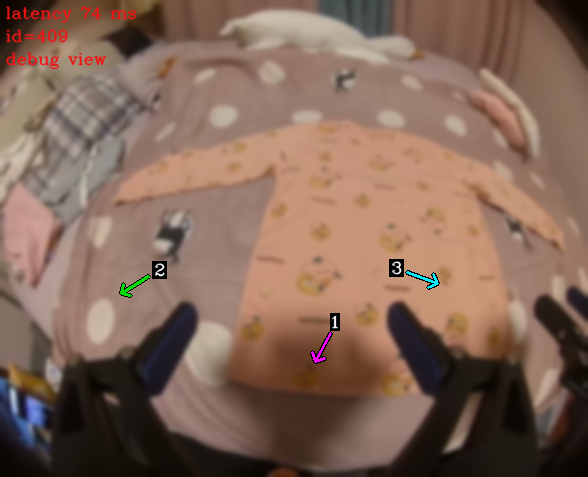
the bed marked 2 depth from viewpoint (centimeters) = 25
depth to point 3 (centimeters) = 24
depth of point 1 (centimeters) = 20
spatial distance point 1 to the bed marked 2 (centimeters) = 27
